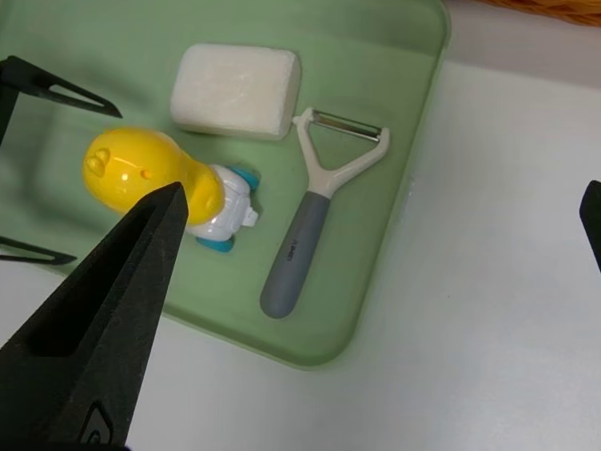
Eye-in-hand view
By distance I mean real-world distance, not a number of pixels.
straight-line distance the spot at pixel (587,433) to the spot at pixel (515,428)	3.9 centimeters
estimated depth of the spot at pixel (515,428)	30.0 centimeters
distance from camera to the spot at pixel (435,234)	33.1 centimeters
closer one (the spot at pixel (141,82), the spot at pixel (587,433))	The spot at pixel (587,433)
